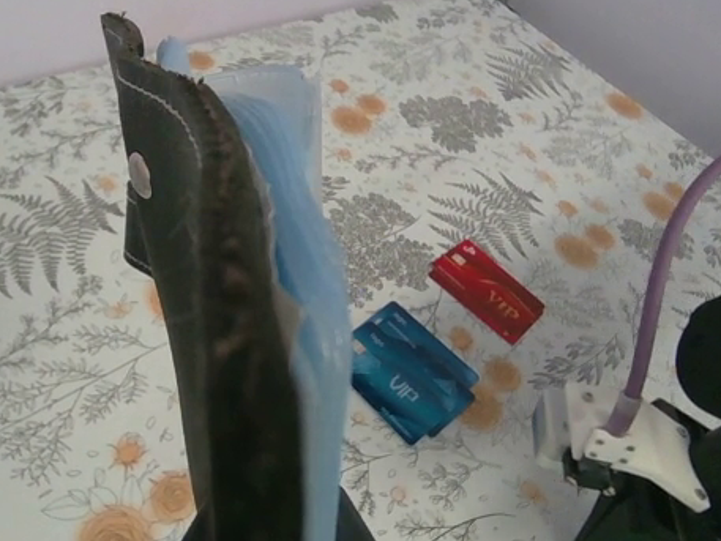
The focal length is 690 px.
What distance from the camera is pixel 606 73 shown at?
3.096 ft

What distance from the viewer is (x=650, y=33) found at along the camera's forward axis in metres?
0.889

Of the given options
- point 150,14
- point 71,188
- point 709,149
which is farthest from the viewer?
point 709,149

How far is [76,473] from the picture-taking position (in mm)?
371

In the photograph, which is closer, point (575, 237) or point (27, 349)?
point (27, 349)

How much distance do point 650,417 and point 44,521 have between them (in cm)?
32.6

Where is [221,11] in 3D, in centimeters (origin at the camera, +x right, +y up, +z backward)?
(-14.0, 25.9, -67.1)

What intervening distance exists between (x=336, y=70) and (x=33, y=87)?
30.3 cm

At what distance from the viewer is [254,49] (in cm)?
69.2

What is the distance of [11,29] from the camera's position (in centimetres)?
52.1

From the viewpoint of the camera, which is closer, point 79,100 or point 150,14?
point 79,100

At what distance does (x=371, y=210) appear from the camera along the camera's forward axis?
0.592 m

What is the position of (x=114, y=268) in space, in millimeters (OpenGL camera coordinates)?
(-176, 1, -468)

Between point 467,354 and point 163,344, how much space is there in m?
0.224

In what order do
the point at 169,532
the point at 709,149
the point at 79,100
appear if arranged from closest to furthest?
the point at 169,532 < the point at 79,100 < the point at 709,149

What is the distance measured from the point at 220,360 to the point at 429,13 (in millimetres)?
866

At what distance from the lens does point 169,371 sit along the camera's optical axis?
0.431 metres

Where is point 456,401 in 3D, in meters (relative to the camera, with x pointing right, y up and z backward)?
(0.065, -0.092, -0.491)

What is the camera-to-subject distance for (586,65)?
952mm

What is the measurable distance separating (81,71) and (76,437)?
357mm

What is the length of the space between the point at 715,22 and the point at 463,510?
2.237 ft

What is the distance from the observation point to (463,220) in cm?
62.1

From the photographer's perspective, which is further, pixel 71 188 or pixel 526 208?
pixel 526 208
